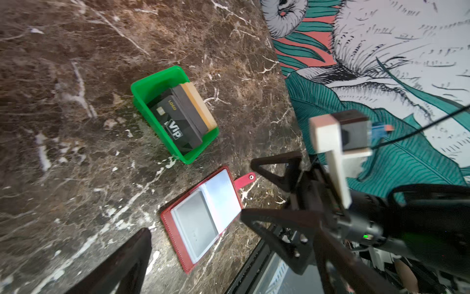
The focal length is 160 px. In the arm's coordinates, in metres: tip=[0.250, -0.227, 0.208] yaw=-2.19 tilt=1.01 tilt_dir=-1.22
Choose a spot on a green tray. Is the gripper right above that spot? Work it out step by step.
Green tray: at (157, 76)
Going straight down, the gripper lands at: (133, 214)
Offset right in the picture ≈ -0.009 m, after correcting for the viewing angle (in raw pixels, the point is right of the landing spot)
Offset up in the picture ≈ 0.184 m
Picture right, in the arm's axes = (cos(yaw), sin(yaw)) = (cos(-2.19), sin(-2.19)) = (-0.580, -0.814)
Picture up, in the arm's axes = (-sin(yaw), cos(yaw)) = (0.814, -0.580)
Move = offset right × picture right + offset up × picture up = -0.009 × (-0.580, -0.814) + 0.184 × (0.814, -0.580) = (0.155, -0.099) m
Target = tip + move = (0.250, -0.227) + (0.155, -0.099) = (0.405, -0.326) m
Length of the move = √(0.155² + (-0.099)²) = 0.184 m
Lined up (within 0.02 m)? 0.184 ≥ 0.02, so no
